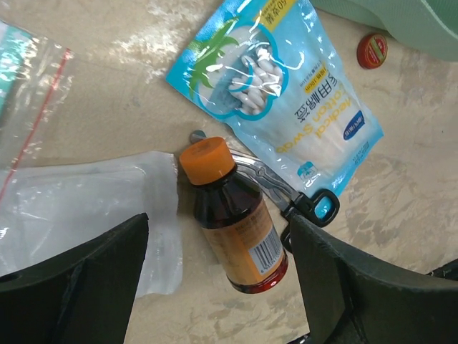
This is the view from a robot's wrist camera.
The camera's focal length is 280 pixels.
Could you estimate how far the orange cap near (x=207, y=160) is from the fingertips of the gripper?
Approximately 1.3 in.
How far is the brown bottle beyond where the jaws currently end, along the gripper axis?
Approximately 0.4 in.
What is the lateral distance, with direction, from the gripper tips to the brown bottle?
0.3 in right.
